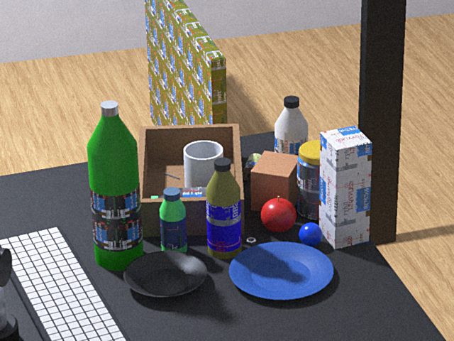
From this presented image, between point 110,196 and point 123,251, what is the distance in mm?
115

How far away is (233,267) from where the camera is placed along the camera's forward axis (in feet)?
8.38

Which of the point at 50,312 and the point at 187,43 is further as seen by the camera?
the point at 187,43

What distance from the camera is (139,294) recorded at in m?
2.51

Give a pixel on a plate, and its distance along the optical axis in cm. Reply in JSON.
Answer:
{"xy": [281, 271], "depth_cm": 255.7}

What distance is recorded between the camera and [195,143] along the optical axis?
279.6 centimetres

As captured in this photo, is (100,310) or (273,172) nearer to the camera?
(100,310)

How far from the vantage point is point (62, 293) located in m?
2.49

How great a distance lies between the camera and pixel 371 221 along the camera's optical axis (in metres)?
4.13

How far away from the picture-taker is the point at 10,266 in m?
2.34

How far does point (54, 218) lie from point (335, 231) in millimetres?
542

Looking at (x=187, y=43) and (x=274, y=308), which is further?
(x=187, y=43)

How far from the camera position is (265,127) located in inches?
190.40

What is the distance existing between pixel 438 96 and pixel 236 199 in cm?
257.5

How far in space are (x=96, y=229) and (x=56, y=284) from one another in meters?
0.12

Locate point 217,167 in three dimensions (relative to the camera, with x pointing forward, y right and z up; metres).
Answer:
(2.530, -0.017, 0.006)

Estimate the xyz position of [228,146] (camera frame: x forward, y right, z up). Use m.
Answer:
(2.912, 0.002, 0.048)

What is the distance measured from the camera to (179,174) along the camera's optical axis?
9.417ft
